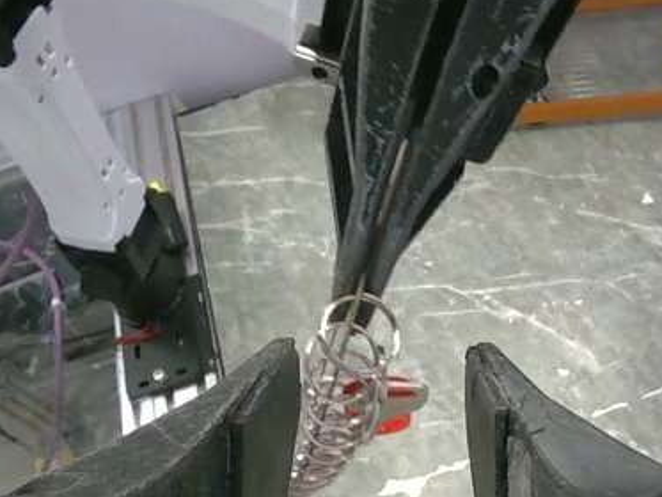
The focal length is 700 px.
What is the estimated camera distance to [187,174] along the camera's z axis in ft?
2.617

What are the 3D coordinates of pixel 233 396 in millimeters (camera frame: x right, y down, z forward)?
(-15, 23, 111)

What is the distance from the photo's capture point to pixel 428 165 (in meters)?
0.193

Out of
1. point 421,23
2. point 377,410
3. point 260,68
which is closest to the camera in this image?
point 421,23

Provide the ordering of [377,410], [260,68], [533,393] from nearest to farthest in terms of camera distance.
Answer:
[533,393] < [377,410] < [260,68]

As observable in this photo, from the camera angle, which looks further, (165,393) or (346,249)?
(165,393)

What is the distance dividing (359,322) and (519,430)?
0.366 ft

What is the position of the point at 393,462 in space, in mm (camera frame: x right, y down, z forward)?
(51, 174, 562)

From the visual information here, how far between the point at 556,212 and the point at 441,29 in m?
0.512

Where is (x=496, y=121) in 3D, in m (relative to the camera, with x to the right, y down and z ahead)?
(0.056, -0.043, 0.234)

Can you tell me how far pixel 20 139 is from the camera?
47.6 centimetres

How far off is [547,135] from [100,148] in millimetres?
443

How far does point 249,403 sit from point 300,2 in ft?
0.776

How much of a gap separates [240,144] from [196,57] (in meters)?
0.132

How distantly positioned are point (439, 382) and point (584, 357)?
12.6 cm

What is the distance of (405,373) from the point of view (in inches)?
23.74

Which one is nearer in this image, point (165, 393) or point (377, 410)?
point (377, 410)

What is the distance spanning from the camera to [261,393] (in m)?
0.113

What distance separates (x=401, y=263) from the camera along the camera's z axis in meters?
0.669

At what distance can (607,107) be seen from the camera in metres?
0.697

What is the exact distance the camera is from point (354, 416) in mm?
202

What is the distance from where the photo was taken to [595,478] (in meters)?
0.069

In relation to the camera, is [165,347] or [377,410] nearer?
[377,410]
